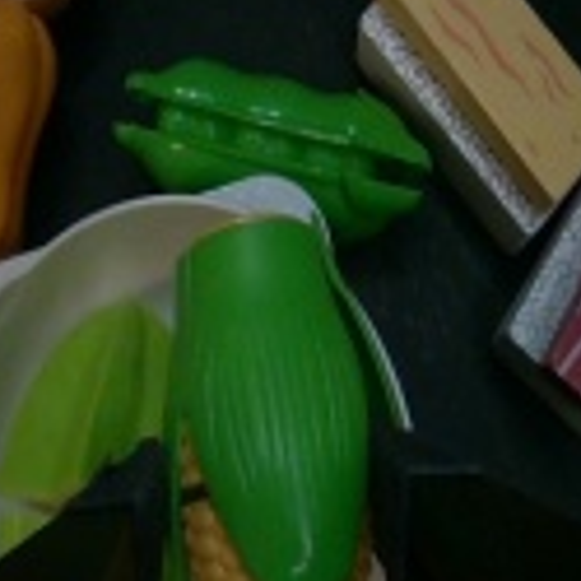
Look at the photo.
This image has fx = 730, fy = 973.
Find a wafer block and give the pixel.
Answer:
(495, 44)
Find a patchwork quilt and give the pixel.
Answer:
No patchwork quilt in view, so I can't say.
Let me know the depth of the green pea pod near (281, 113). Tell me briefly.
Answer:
Roughly 9 inches.
